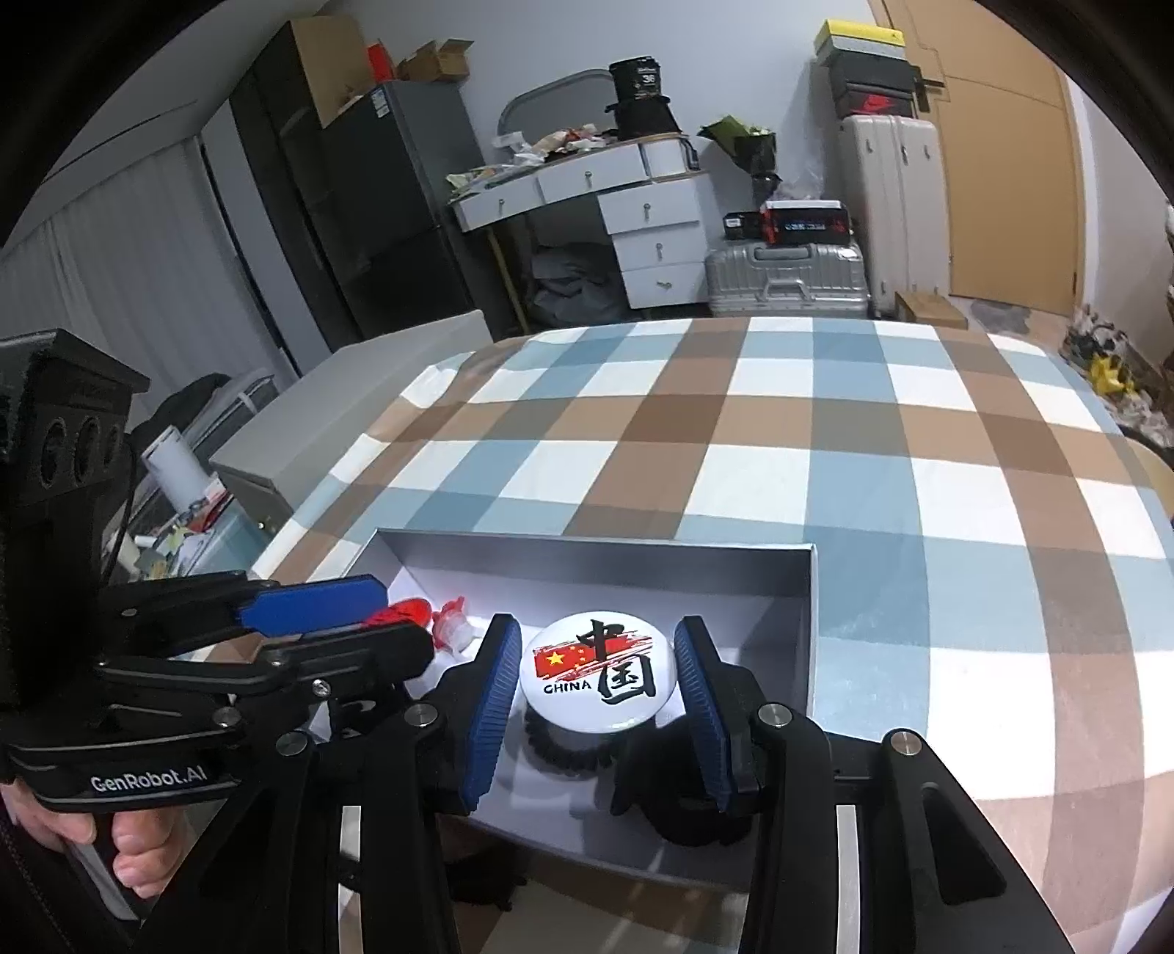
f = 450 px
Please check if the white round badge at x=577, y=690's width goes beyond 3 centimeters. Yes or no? yes
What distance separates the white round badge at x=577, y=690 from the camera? 10.8 centimeters
